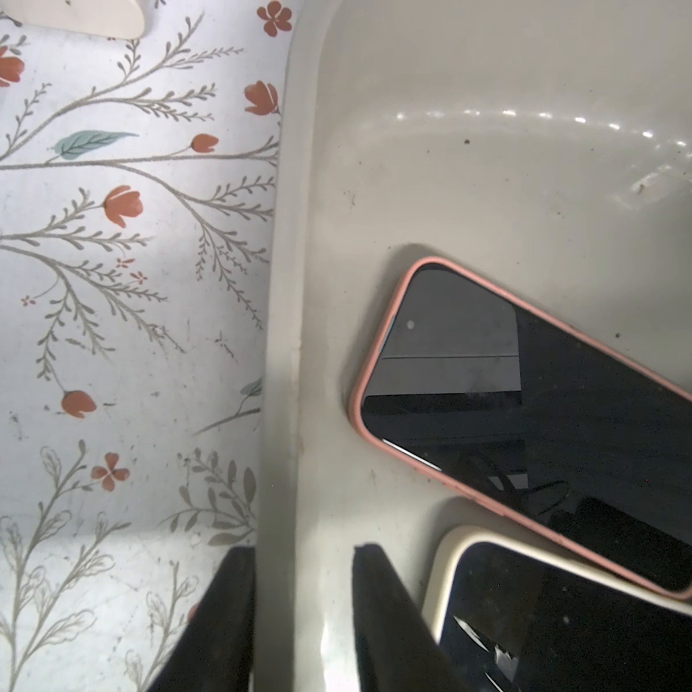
What lateral correction lines the TCP up with the pink-cased phone?
(1) 9 centimetres to the right
(2) 9 centimetres to the left
Answer: (1) 9 centimetres to the right
What's the approach distance from the fingertips to the pink-cased phone?
(1) 5 centimetres
(2) 3 centimetres
Answer: (1) 5 centimetres
